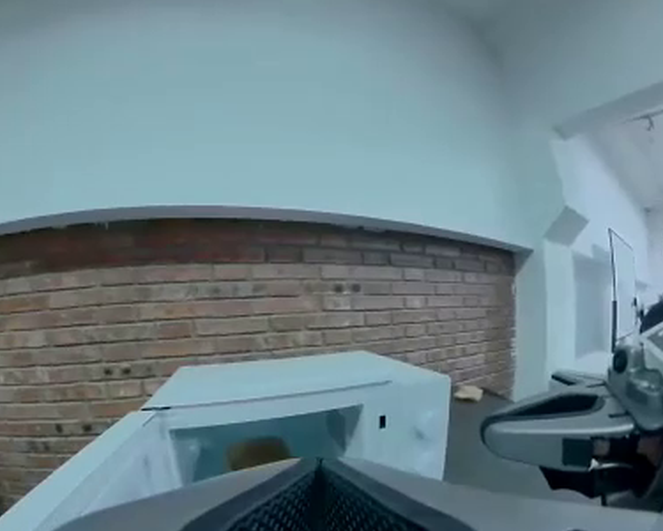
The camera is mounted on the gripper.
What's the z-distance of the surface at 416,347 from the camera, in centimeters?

104.3 centimeters

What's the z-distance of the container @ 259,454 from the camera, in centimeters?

41.3 centimeters

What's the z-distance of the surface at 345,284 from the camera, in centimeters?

96.0 centimeters

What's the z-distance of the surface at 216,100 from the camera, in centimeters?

75.1 centimeters

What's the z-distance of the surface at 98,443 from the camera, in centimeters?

15.7 centimeters

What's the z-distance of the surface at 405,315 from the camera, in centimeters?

104.4 centimeters

